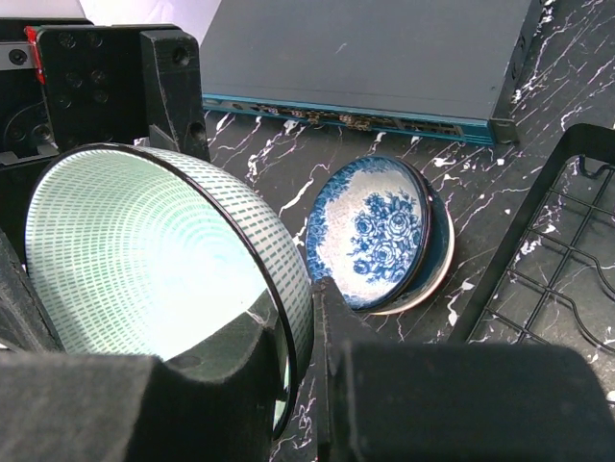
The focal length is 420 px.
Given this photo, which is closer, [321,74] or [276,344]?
[276,344]

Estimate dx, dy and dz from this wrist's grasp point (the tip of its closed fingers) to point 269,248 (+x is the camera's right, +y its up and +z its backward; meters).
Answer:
(-0.007, 0.015, 0.040)

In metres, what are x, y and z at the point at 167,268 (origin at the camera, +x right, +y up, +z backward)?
(-0.053, -0.014, -0.161)

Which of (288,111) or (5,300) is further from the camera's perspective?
(288,111)

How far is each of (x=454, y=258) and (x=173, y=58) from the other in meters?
0.286

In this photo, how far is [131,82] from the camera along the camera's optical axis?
18.4 cm

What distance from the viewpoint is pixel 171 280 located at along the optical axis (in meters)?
0.162

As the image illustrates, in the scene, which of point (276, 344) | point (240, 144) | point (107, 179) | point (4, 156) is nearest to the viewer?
point (276, 344)

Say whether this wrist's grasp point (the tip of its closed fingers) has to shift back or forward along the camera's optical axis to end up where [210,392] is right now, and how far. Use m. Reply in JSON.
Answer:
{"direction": "back", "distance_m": 0.104}

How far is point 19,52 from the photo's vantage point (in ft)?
0.524

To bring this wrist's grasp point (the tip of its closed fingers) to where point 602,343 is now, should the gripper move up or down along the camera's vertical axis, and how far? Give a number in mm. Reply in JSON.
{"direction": "down", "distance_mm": 62}

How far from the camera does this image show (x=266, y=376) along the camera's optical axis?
7.6cm

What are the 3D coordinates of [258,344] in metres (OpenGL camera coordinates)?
(-0.010, -0.023, -0.084)

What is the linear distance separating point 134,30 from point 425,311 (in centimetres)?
30.4

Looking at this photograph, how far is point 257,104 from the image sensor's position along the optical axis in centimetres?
52.3

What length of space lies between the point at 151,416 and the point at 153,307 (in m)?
0.138

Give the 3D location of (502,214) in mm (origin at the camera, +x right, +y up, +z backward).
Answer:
(170, 15, -358)

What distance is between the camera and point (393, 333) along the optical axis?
14.80 inches

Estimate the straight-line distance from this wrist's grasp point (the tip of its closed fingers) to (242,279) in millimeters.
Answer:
21

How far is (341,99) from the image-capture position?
439 millimetres

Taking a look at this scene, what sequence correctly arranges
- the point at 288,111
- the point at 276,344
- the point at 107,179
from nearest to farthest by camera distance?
the point at 276,344 → the point at 107,179 → the point at 288,111

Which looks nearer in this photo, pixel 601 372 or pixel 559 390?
pixel 559 390

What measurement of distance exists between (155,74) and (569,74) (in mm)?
360

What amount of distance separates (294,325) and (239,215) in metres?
0.031

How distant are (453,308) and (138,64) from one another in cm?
29.8

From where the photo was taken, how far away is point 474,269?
356mm

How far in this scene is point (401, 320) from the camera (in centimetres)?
37.6
